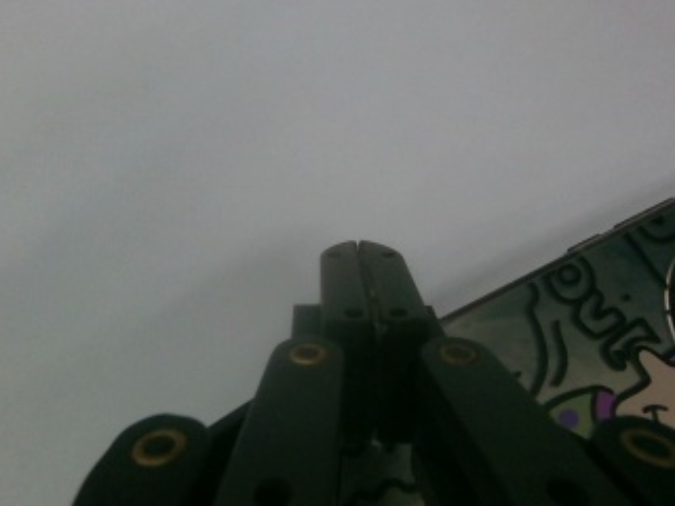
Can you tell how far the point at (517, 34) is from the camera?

16.4cm

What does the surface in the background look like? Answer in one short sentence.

It is a plain, smooth, pale grey or white surface.

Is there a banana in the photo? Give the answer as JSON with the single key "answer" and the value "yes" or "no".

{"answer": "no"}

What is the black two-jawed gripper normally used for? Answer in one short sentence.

It is used for gripping and picking up objects.

